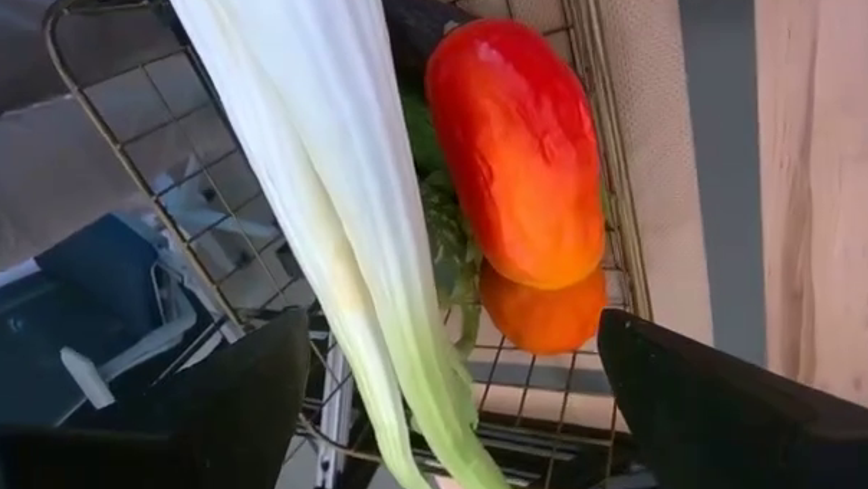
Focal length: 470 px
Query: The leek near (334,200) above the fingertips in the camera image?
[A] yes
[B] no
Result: A
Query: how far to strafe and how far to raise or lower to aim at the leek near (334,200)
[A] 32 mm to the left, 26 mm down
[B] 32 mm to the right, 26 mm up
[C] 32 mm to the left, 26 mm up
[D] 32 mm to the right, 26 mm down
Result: C
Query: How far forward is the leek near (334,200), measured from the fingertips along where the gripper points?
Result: 17 mm
